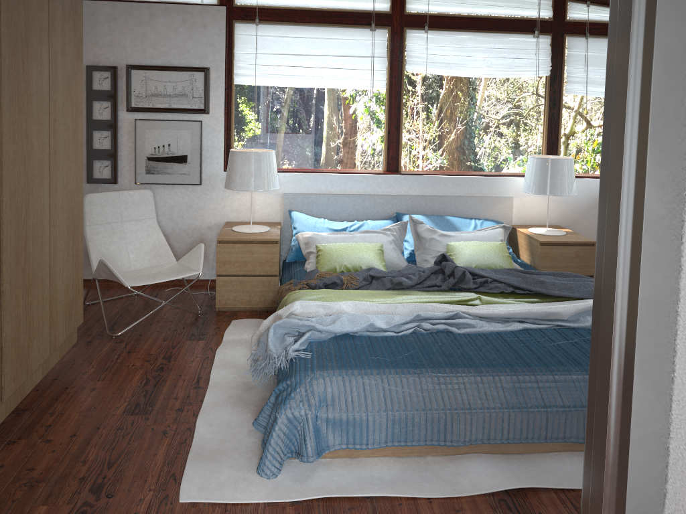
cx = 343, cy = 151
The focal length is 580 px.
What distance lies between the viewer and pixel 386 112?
4792 mm

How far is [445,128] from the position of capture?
16.0ft

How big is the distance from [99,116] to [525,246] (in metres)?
3.39

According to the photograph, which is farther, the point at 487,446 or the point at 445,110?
the point at 445,110

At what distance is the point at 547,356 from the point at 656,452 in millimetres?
2187

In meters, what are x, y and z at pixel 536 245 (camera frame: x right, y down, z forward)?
(1.41, 0.69, 4.27)

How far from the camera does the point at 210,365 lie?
319 centimetres

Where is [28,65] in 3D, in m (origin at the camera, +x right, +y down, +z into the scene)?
(-1.31, -0.36, 2.43)

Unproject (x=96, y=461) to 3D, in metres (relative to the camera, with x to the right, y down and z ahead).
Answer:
(-0.97, 1.22, 2.29)

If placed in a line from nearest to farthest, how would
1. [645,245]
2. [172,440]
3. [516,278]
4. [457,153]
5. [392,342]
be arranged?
[645,245]
[172,440]
[392,342]
[516,278]
[457,153]

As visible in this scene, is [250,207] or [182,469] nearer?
[182,469]

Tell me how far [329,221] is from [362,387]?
209 cm

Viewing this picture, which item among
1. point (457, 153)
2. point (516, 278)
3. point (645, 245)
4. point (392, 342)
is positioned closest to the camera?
point (645, 245)

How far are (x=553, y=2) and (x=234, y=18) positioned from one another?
2632 millimetres

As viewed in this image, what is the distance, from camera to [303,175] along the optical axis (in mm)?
4645

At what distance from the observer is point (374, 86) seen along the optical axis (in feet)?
15.6

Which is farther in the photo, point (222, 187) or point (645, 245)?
point (222, 187)

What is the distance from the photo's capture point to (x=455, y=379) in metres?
2.47

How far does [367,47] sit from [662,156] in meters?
4.18

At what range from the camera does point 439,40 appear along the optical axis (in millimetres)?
4789

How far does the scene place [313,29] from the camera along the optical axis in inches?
185

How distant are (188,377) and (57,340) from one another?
26.4 inches

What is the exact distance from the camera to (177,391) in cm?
288
